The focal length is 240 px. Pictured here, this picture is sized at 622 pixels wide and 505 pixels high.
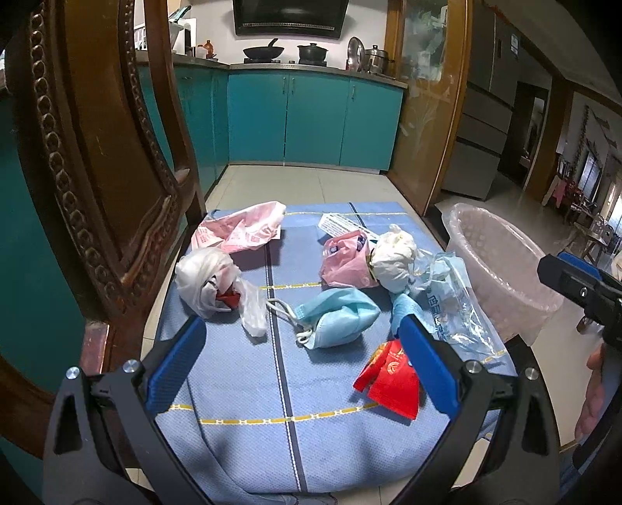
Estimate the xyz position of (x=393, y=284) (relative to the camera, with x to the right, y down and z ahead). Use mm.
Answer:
(103, 37, 255)

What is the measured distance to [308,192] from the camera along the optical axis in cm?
142.6

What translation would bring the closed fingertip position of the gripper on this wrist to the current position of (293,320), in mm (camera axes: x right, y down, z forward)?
(-8, 36, 106)

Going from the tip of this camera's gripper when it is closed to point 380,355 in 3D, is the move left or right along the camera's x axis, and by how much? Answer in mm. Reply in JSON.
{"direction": "right", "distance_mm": 70}

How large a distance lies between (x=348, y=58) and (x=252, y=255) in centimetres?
198.0

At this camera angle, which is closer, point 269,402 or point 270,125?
point 269,402

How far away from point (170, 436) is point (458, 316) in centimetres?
31.7

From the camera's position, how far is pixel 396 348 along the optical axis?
0.632 ft

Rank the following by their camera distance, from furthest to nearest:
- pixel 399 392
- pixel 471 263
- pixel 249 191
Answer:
pixel 249 191, pixel 471 263, pixel 399 392

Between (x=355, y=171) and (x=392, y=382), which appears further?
(x=355, y=171)

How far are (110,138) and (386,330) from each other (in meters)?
0.34

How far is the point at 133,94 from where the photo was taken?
0.16 m

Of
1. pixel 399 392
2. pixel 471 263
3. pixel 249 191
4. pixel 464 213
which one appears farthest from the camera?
pixel 249 191

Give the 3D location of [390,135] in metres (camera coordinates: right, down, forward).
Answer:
(0.662, -0.863, 1.555)

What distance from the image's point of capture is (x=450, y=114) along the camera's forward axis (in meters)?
0.98

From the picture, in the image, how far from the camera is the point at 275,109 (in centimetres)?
145.0

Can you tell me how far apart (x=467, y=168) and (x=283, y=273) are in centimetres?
184.8

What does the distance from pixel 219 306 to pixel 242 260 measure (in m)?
0.10

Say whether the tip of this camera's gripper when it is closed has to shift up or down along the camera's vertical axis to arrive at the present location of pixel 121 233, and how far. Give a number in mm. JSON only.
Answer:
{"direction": "up", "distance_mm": 49}

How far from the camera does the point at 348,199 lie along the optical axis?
142.0 cm

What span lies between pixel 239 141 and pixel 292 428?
69.85 inches

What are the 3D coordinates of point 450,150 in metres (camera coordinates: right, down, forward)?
(0.867, -0.587, 1.103)

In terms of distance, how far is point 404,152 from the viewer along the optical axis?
1516 millimetres

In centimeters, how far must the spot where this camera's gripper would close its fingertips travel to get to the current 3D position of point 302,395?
10.9

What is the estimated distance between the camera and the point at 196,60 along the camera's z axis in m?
0.72

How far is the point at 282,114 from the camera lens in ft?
4.84
